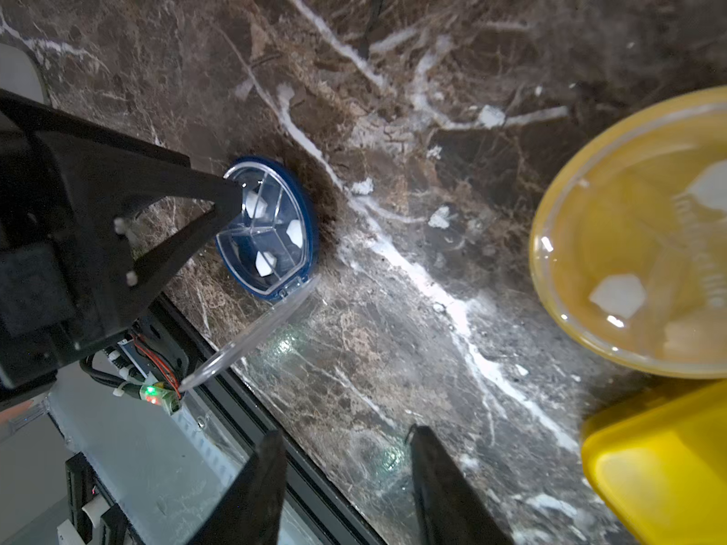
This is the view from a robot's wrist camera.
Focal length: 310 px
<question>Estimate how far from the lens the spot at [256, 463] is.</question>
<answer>Its depth is about 7.7 centimeters.</answer>
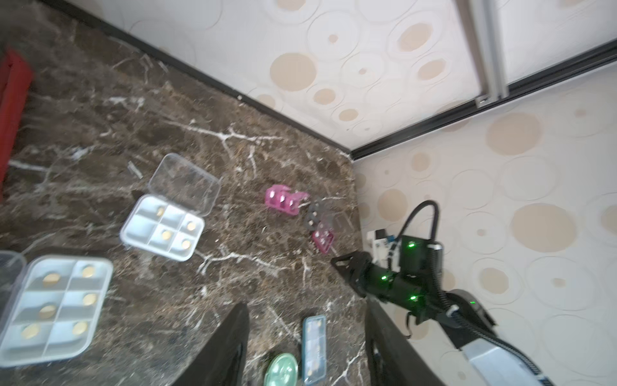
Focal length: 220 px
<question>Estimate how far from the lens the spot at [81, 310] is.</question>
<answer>Its depth is about 24.7 centimeters.</answer>
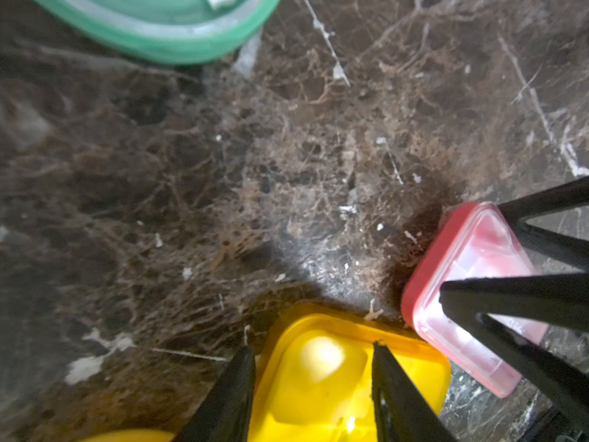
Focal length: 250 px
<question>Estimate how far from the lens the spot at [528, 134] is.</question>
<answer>Its depth is about 14.1 centimeters.</answer>
